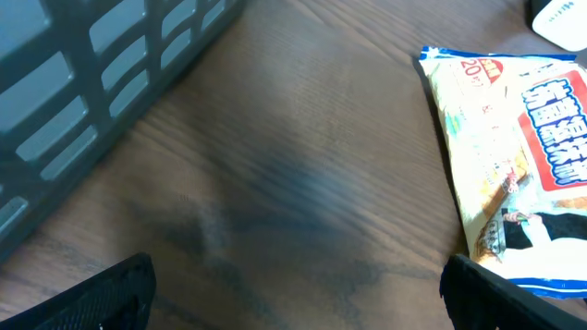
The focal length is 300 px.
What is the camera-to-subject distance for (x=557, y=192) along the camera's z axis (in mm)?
195

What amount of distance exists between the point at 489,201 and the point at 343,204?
0.107m

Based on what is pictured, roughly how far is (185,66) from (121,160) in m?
0.075

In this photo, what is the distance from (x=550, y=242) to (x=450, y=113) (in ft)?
0.378

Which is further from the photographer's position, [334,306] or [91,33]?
[334,306]

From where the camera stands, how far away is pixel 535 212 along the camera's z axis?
19.1 cm

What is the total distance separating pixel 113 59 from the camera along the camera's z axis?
0.114m

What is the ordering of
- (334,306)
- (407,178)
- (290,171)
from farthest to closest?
(407,178)
(290,171)
(334,306)

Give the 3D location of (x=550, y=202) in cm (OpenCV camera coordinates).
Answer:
(16.8, 2.5, 19.3)

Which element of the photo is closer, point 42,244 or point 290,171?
point 42,244

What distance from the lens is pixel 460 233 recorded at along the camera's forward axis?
0.228 metres

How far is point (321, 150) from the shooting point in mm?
218

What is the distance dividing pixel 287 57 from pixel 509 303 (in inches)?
8.68

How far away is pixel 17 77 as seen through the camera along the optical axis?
7.7 cm

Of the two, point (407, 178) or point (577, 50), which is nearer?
point (407, 178)

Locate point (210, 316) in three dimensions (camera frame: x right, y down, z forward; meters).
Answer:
(-0.043, 0.079, 0.156)

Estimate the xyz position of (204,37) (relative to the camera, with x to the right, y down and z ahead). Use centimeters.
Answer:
(-6.0, -8.6, 20.1)

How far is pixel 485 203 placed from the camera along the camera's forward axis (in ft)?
0.703

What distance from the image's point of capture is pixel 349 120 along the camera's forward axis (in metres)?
0.238

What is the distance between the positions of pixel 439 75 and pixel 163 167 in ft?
0.773

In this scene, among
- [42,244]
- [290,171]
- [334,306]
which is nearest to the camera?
[42,244]

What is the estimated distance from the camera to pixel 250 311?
0.534 ft

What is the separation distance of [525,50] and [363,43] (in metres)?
0.250
